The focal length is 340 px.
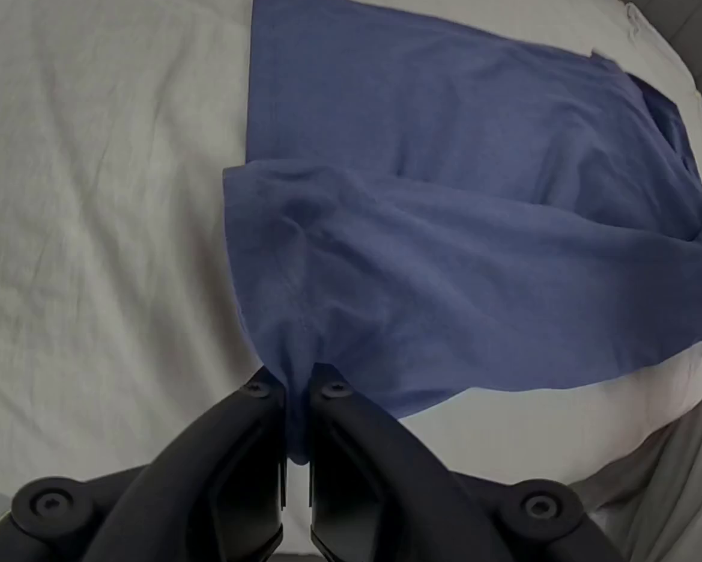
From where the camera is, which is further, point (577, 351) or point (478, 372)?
point (577, 351)

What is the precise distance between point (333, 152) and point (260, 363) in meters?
0.135

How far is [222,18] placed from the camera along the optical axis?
21.7 centimetres

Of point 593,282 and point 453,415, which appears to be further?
point 593,282

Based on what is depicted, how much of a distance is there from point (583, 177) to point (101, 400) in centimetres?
38.5

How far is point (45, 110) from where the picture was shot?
15.7 cm

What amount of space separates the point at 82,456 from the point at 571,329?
12.39 inches

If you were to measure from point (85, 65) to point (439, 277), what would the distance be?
309 mm

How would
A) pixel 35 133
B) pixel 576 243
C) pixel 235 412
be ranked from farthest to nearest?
pixel 576 243 > pixel 35 133 > pixel 235 412

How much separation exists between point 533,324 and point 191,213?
0.747 ft

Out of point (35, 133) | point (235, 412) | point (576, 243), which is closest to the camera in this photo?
point (235, 412)

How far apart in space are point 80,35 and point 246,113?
198 millimetres

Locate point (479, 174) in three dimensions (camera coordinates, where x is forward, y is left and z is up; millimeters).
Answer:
(230, -96, 73)

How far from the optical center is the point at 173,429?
0.472 feet

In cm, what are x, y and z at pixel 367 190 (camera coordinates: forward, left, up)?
(19.6, -1.0, 5.3)

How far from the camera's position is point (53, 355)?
133 millimetres

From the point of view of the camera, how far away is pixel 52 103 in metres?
0.160

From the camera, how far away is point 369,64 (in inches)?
9.31

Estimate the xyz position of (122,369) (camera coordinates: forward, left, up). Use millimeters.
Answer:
(143, 111, -50)

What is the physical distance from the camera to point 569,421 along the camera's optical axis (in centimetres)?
21.2

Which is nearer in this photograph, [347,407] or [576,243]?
[347,407]

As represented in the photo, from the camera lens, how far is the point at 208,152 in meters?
0.184

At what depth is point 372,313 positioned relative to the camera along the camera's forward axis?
18.1 centimetres
